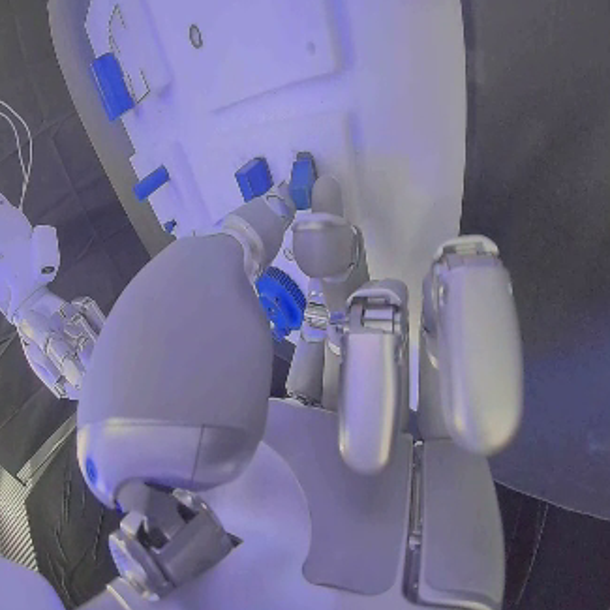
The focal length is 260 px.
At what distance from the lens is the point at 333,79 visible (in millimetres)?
92

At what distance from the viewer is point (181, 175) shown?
0.680 ft

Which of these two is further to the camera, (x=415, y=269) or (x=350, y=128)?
(x=415, y=269)

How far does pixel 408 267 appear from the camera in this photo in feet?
0.443

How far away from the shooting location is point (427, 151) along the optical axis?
91mm

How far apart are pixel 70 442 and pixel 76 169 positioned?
98.4 centimetres

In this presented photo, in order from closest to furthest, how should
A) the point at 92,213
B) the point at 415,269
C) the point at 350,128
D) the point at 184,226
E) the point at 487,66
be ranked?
the point at 487,66
the point at 350,128
the point at 415,269
the point at 184,226
the point at 92,213

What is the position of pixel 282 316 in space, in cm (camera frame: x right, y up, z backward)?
(-2.1, -0.8, -23.4)

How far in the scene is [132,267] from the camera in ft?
3.465

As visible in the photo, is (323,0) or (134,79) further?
(134,79)

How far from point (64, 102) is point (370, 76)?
1.116 m

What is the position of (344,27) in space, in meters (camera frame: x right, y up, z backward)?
(0.018, 0.085, -0.075)

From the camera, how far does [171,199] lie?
0.248 meters

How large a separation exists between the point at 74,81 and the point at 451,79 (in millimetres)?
632

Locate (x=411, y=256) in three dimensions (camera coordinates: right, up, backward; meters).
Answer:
(0.057, 0.019, -0.129)

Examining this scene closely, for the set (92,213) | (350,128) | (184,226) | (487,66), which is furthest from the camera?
(92,213)

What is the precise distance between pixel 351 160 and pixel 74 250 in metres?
1.162

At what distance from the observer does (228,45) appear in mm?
99

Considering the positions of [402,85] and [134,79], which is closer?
[402,85]

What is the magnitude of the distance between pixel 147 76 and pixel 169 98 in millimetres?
29

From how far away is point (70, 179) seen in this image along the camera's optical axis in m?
0.657

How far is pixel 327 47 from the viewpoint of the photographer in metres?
0.078

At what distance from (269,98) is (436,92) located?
0.085 meters
